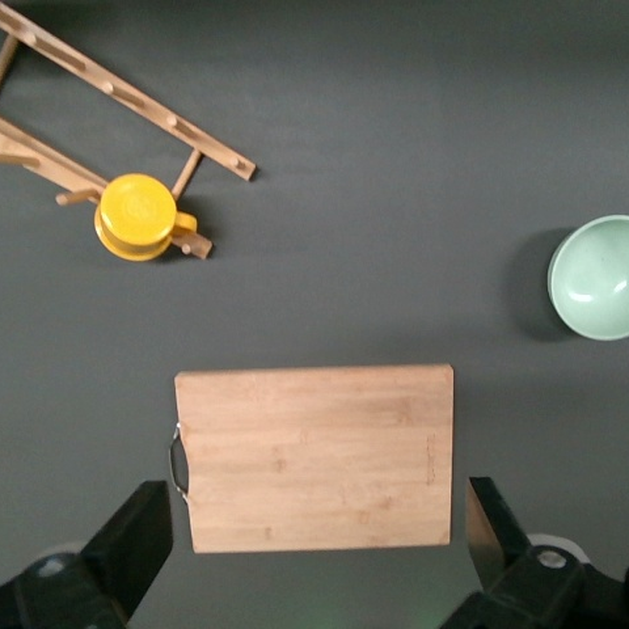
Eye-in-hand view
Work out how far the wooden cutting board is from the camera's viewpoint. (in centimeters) 62.4 cm, roughly.
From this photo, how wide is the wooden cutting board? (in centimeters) Around 32.5 cm, I'd say.
